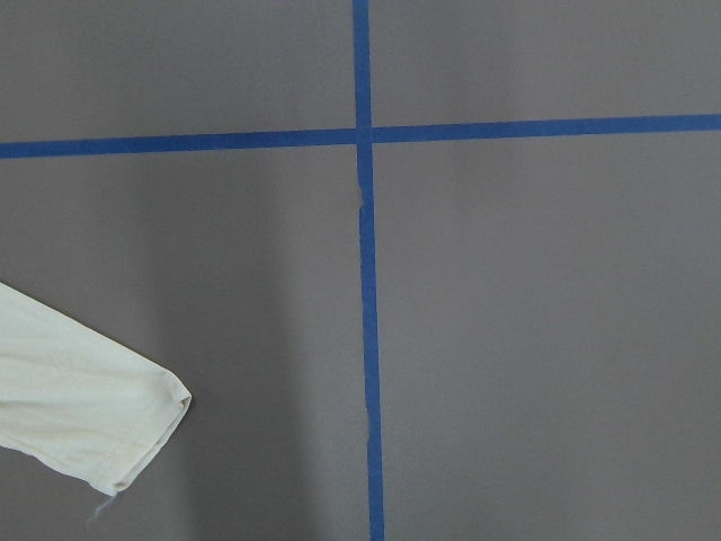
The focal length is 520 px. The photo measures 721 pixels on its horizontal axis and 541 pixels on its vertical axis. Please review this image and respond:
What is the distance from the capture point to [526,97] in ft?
1.082

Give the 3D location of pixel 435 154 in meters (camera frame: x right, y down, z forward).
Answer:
(0.047, -0.073, 0.335)

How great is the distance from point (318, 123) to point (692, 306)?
0.274 metres

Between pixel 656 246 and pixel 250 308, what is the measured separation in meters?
0.270

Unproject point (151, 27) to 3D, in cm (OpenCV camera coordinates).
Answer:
(-13.2, -15.2, 32.6)

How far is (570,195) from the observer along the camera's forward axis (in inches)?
13.27

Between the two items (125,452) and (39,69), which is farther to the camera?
(125,452)

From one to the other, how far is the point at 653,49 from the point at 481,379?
0.238 m

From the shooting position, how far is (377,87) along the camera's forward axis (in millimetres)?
330

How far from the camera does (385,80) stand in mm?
329

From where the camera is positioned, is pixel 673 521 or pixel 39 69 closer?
pixel 39 69

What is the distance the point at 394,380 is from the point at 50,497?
25.6 cm

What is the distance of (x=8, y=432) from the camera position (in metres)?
0.357

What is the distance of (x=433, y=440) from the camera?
0.358 metres

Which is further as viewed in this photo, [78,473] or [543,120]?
[78,473]

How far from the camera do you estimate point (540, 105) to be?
1.084 feet

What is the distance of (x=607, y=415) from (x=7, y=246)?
0.418 m

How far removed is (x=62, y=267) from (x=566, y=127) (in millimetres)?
341

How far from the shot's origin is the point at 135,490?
36.3 cm

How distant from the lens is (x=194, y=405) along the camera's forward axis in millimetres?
356

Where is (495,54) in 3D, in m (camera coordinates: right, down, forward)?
(0.084, -0.134, 0.327)
